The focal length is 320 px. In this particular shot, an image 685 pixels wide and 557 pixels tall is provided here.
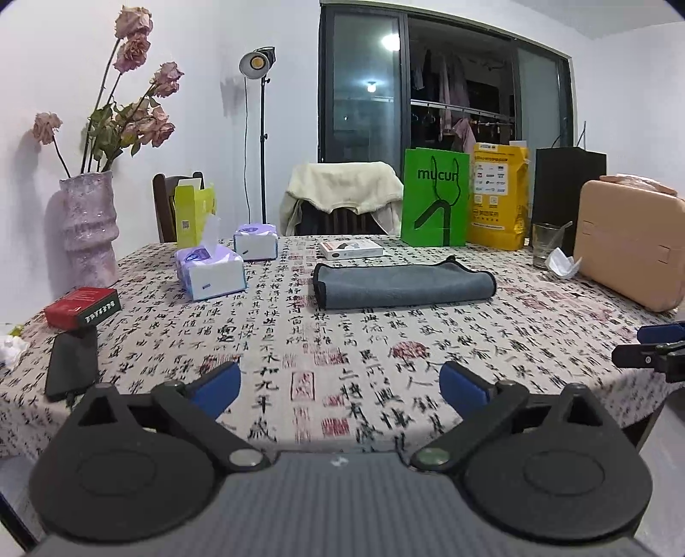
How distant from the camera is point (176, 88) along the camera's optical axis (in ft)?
2.071

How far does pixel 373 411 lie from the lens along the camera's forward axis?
0.260 meters

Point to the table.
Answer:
(274, 343)

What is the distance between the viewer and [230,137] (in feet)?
5.663

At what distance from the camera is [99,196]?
18.65 inches

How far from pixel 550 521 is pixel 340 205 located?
5.414ft

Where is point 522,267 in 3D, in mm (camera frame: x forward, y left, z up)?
(671, -428, 42)

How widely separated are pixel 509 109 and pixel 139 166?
370.4 centimetres

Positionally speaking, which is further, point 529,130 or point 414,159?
point 529,130

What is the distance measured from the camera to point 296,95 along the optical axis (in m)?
1.863

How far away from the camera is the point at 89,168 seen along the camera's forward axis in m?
0.441

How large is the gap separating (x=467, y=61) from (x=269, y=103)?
105.47 inches

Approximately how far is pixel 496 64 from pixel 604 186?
3.458m

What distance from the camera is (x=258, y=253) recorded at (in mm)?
698

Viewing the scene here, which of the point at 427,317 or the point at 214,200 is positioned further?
the point at 214,200

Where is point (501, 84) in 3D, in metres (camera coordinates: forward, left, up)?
(2.918, -1.913, 2.407)

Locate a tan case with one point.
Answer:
(629,244)

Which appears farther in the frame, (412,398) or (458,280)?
(458,280)

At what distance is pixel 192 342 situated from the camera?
362mm
